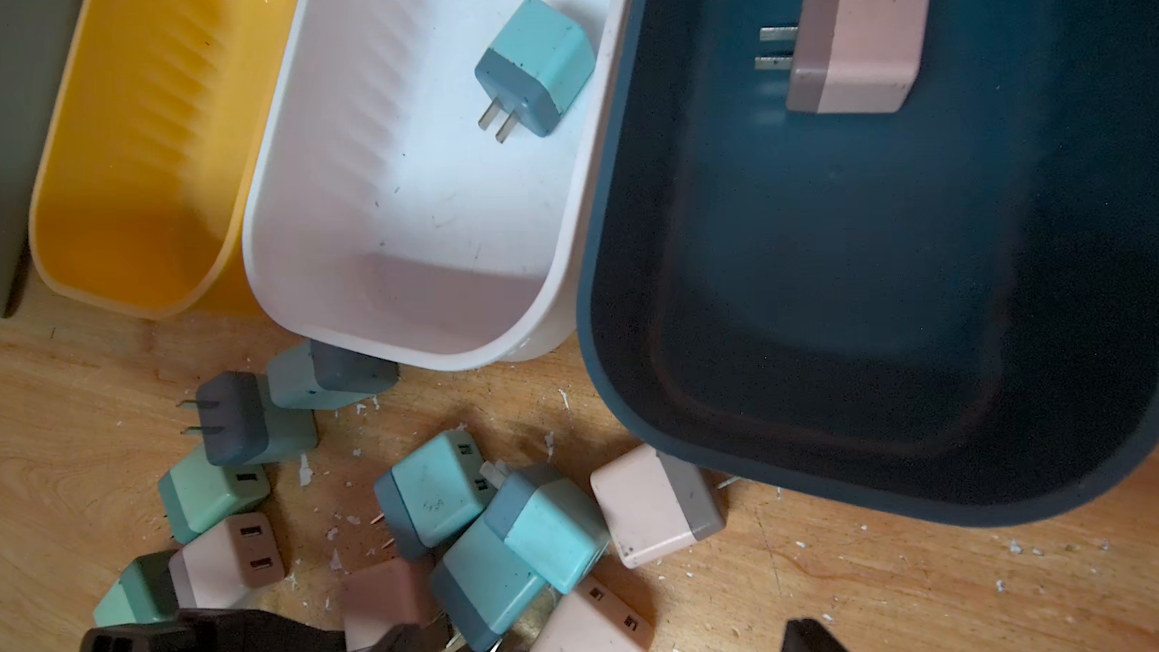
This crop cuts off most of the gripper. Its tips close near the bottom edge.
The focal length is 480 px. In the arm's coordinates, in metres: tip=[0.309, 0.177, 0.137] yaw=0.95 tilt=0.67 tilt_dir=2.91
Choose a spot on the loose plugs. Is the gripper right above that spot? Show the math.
Loose plugs: at (496, 520)
Where the gripper would land: (677, 551)
Offset right in the image ~ -0.071 m
Offset up in the image ~ 0.010 m
Image right, in the arm's axes = (cos(yaw), sin(yaw)) = (cos(0.95), sin(0.95)) = (0.582, 0.813)
Image up, in the arm's axes = (-sin(yaw), cos(yaw)) = (-0.813, 0.582)
Move = offset right * image right + offset up * image up = -0.071 * (0.582, 0.813) + 0.010 * (-0.813, 0.582) = (-0.049, -0.052) m
New position = tip + move = (0.309, 0.177) + (-0.049, -0.052) = (0.260, 0.125) m
Distance to move = sqrt((-0.049)**2 + (-0.052)**2) = 0.071 m
Lined up (within 0.02 m)? 0.071 >= 0.02, so no
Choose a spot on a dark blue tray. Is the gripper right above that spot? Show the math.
Dark blue tray: at (896, 268)
Where the gripper would land: (677, 551)
Offset right in the image ~ 0.089 m
Offset up in the image ~ 0.108 m
Image right, in the arm's axes = (cos(yaw), sin(yaw)) = (cos(0.95), sin(0.95)) = (0.582, 0.813)
Image up, in the arm's axes = (-sin(yaw), cos(yaw)) = (-0.813, 0.582)
Move = offset right * image right + offset up * image up = 0.089 * (0.582, 0.813) + 0.108 * (-0.813, 0.582) = (-0.036, 0.135) m
New position = tip + move = (0.309, 0.177) + (-0.036, 0.135) = (0.273, 0.312) m
Distance to move = sqrt((-0.036)**2 + 0.135**2) = 0.140 m
Lined up (within 0.02 m)? 0.140 >= 0.02, so no
